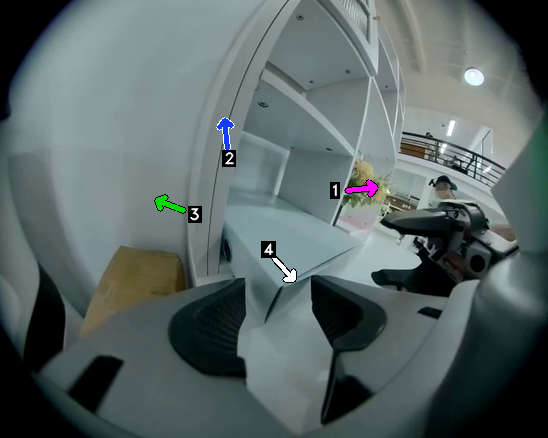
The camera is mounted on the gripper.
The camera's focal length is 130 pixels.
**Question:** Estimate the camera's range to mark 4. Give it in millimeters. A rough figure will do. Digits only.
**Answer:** 87

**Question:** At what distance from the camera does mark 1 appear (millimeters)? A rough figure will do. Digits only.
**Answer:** 330

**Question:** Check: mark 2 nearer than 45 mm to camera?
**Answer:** no

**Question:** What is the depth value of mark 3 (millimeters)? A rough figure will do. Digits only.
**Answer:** 228

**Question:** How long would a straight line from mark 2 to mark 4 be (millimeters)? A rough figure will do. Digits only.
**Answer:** 149

